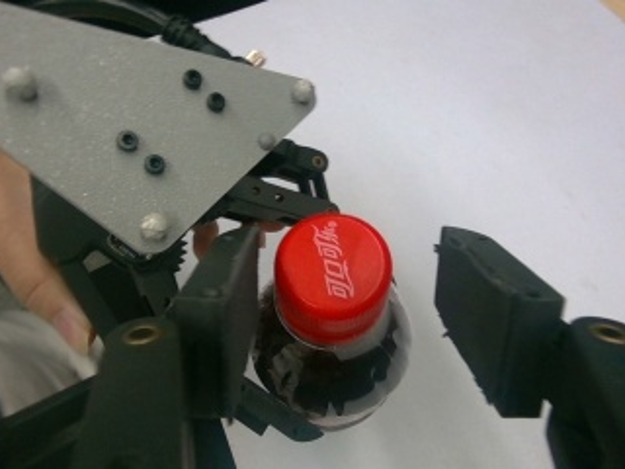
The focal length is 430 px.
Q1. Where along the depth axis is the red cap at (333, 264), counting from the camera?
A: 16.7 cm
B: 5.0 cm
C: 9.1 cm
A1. C

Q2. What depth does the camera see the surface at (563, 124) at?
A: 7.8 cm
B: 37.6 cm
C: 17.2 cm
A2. B

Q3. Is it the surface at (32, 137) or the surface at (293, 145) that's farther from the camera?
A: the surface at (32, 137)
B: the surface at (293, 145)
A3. B

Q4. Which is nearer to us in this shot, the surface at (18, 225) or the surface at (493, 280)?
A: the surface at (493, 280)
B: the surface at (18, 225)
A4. A

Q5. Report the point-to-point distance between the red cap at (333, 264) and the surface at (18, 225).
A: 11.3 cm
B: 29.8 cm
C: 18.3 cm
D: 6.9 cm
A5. A

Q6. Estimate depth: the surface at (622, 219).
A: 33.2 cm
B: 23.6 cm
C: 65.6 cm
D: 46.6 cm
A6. A

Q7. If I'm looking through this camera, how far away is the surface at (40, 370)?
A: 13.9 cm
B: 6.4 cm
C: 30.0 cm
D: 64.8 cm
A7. C

